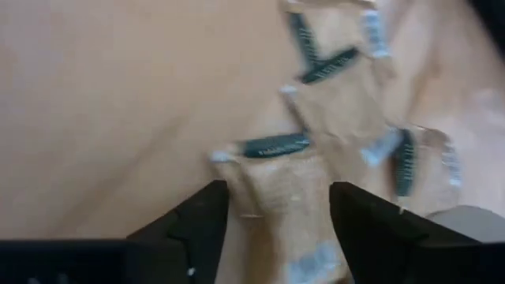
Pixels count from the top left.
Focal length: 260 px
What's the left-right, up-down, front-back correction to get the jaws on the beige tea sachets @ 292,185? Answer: 6 mm right; 1 mm up; 1 mm back.
